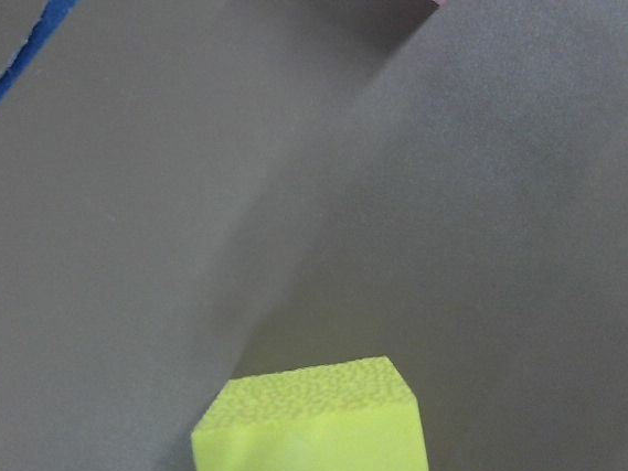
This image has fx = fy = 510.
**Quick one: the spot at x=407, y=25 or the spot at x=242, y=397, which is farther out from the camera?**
spot at x=407, y=25

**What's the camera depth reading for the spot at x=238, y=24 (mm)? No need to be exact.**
199

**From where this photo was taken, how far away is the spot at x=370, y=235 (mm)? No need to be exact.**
196

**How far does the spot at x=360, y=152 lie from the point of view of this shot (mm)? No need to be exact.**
197

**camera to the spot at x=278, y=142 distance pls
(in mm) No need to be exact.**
197

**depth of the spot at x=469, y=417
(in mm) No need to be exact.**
193

